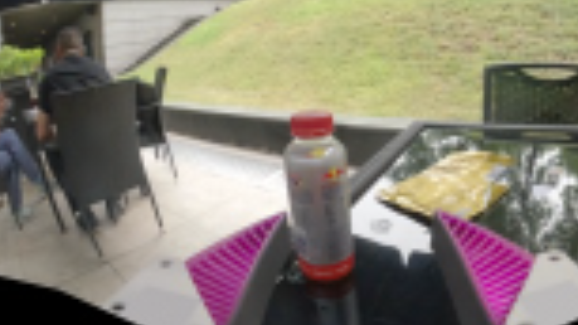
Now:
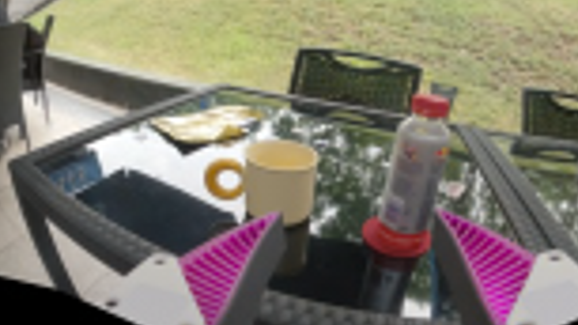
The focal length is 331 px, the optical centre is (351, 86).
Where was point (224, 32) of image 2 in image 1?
[354, 59]
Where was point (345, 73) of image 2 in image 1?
[540, 88]
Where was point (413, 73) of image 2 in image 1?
out of view
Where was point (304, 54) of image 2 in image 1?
[492, 73]
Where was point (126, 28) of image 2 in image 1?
[246, 69]
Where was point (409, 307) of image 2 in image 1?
out of view
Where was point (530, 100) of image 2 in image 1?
out of view
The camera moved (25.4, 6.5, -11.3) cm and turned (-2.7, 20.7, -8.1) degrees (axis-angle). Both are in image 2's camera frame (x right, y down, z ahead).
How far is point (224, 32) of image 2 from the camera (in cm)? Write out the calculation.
Same point in image 1: (354, 59)
Lens distortion: too large to triangulate
Depth by eye ≈ 375.6 cm
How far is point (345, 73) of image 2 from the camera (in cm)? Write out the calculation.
Same point in image 1: (540, 88)
Lens distortion: too large to triangulate
Depth by eye ≈ 122.6 cm
